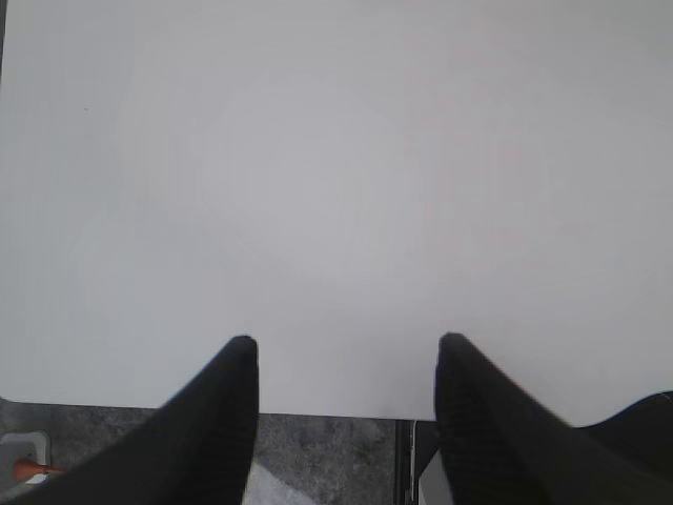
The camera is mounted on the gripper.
The depth of the bare desk at <337, 158> is 34.0 cm.
Point <624, 418> has a depth from the camera of 31.6 cm.
Comparing point <302, 489> with point <94, 132>, the object at greater depth is point <302, 489>.
Point <75, 302> lies at roughly 34.9 cm from the camera.
Point <351, 401> is at a depth of 32.5 cm.
Seen from the camera, point <666, 329> lies at a depth of 31.2 cm.
